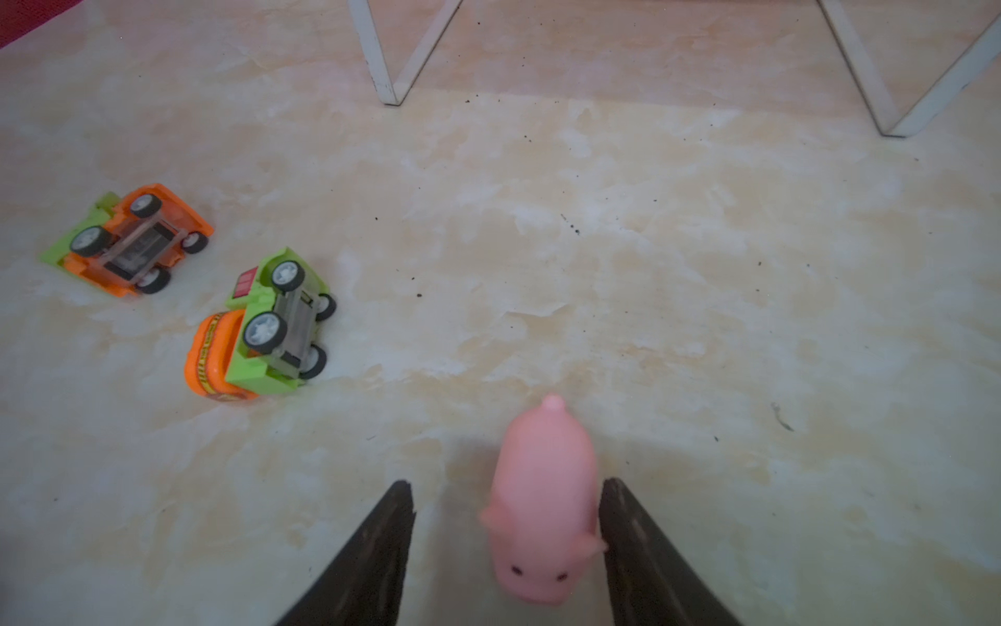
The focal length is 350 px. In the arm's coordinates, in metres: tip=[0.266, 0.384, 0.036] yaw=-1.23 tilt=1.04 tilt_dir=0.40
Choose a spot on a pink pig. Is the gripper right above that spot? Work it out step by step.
Pink pig: at (540, 514)
Going straight down, the gripper lands at: (500, 497)
Gap right in the picture ≈ 0.010 m
Gap up in the picture ≈ -0.004 m
Picture right, in the arm's axes = (cos(yaw), sin(yaw)) = (cos(-1.23), sin(-1.23)) = (0.334, -0.942)
Picture up, in the arm's axes = (-sin(yaw), cos(yaw)) = (0.942, 0.334)
Move = gap right × picture right + gap up × picture up = 0.010 × (0.334, -0.942) + (-0.004) × (0.942, 0.334) = (0.000, -0.011) m
Target = tip + move = (0.266, 0.384) + (0.000, -0.011) = (0.266, 0.373) m
Distance to move = √(0.000² + (-0.011)²) = 0.011 m
Lined up (within 0.02 m)? 0.011 < 0.02, so yes
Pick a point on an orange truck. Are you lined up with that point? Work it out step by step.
Orange truck: at (137, 233)
Going straight down, the gripper lands at: (500, 497)
Gap right in the picture ≈ -0.160 m
Gap up in the picture ≈ 0.098 m
Picture right, in the arm's axes = (cos(yaw), sin(yaw)) = (cos(-1.23), sin(-1.23)) = (0.334, -0.942)
Picture up, in the arm's axes = (-sin(yaw), cos(yaw)) = (0.942, 0.334)
Move = gap right × picture right + gap up × picture up = -0.160 × (0.334, -0.942) + 0.098 × (0.942, 0.334) = (0.039, 0.183) m
Target = tip + move = (0.266, 0.384) + (0.039, 0.183) = (0.305, 0.567) m
Distance to move = √(0.039² + 0.183²) = 0.187 m
Lined up (within 0.02 m)? 0.187 ≥ 0.02, so no
